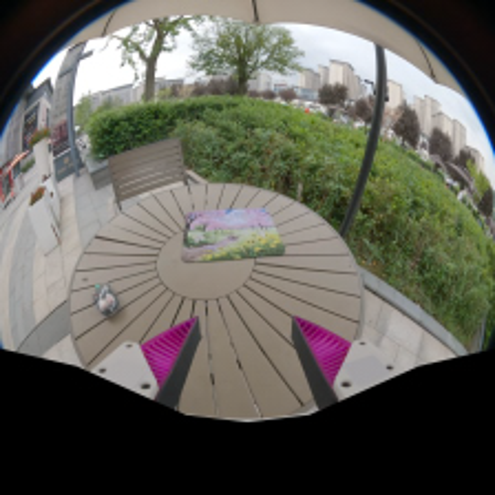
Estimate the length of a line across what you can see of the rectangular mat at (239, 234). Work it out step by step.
True size ~ 26.5 cm
Edges: (184, 234), (277, 234)
Size in pixels = 277 - 184 = 93 px
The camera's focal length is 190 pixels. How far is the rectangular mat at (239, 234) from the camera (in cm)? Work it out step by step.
Depth = focal length * true size / size in pixels = 190 * 26.5 / 93 = 54.1 cm
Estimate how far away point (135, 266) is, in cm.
43.2
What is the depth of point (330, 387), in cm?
6.2
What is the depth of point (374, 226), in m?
1.391
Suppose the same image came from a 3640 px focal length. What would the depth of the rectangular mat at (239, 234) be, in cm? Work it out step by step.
Depth = focal length * true size / size in pixels = 3640 * 26.5 / 93 = 1037.2 cm
